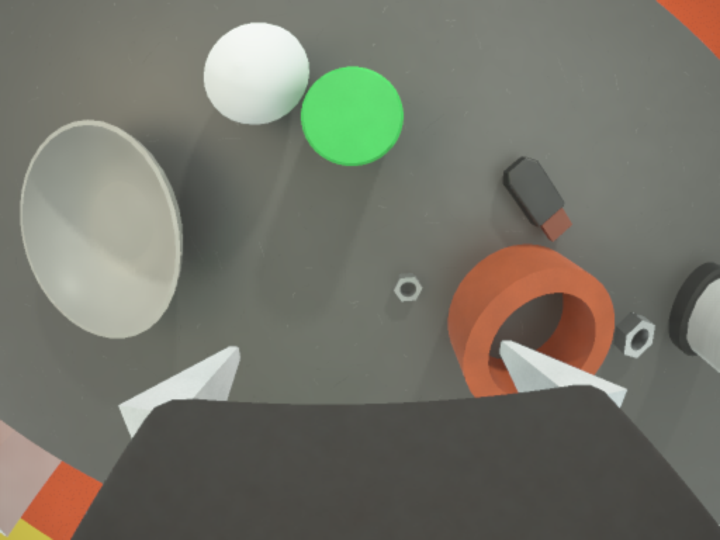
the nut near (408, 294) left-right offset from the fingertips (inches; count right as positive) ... +1.2
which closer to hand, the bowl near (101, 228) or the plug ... plug
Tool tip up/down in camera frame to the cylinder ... up
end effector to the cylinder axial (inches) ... 2.4
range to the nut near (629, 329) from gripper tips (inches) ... 9.3
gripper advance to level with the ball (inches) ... 2.2
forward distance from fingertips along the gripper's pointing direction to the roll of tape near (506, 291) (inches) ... 2.4
